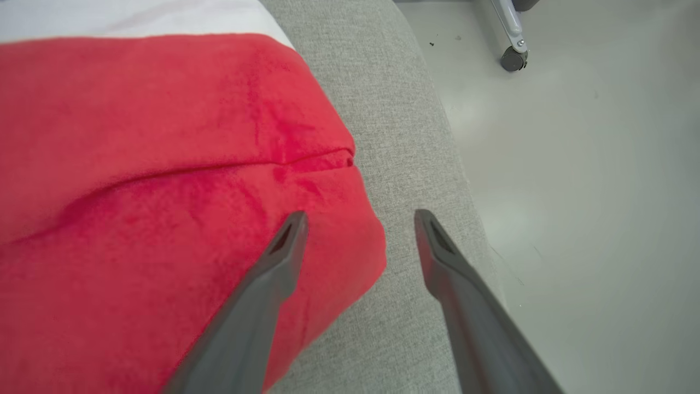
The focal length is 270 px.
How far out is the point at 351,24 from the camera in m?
0.169

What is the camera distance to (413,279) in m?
0.143

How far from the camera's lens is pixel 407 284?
0.141 meters

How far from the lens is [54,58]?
3.87 inches

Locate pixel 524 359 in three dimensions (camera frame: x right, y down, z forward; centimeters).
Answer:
(3.6, 3.4, 5.4)

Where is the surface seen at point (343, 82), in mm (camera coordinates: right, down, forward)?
(-3, -66, 157)

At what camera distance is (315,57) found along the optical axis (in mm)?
155

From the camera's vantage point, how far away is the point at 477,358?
5.8 cm

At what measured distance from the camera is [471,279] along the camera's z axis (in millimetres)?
73

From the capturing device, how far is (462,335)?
0.066 meters

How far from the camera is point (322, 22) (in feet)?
0.531

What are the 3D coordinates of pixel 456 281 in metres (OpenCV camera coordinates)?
(0.030, 0.024, 0.075)
